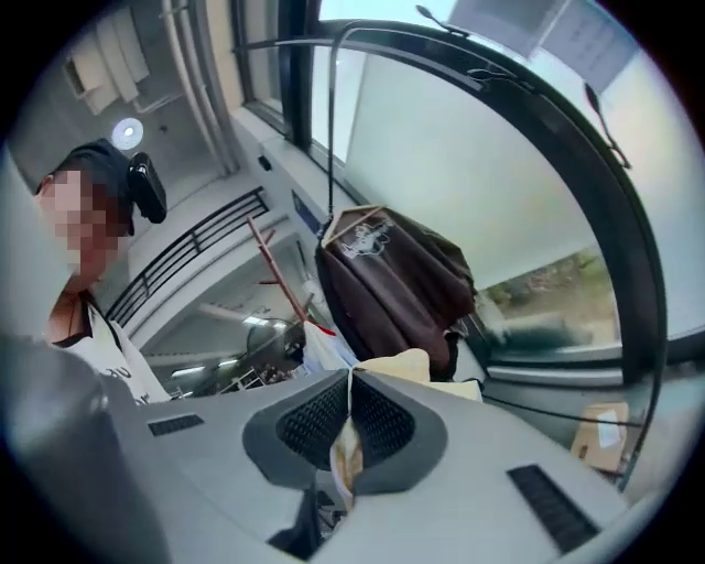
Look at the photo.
### Estimate depth: the surface at column 229, row 269.
(A) 6.1 feet (B) 3.0 feet (C) 12.7 feet
(A) 6.1 feet

### Please tell me the depth of the surface at column 300, row 353 as seen from the camera.
(A) 5.9 feet (B) 4.1 feet (C) 8.7 feet
(B) 4.1 feet

### camera to the surface at column 286, row 239 distance pls
(A) 7.1 feet (B) 11.4 feet
(A) 7.1 feet

